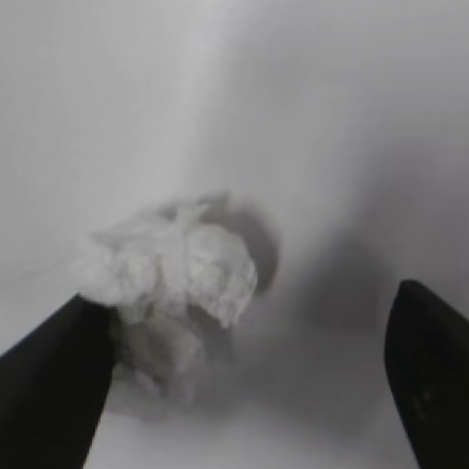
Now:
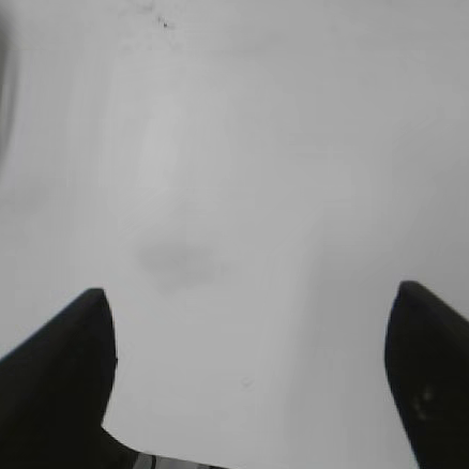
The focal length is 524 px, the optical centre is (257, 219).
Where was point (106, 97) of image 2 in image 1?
out of view
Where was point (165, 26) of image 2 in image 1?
out of view
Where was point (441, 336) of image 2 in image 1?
on the gripper
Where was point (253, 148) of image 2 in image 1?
out of view
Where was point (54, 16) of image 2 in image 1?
out of view
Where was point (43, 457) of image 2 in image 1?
on the gripper
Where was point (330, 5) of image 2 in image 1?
out of view
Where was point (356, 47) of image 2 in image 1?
out of view
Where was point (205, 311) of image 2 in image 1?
out of view
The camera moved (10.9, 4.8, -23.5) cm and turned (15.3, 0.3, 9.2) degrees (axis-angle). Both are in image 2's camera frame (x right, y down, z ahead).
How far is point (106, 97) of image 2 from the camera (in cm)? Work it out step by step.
In image 1: out of view, so can't triangulate
Estimated depth: about 35.7 cm
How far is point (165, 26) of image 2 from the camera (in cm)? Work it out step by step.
In image 1: out of view, so can't triangulate
Estimated depth: about 35.2 cm
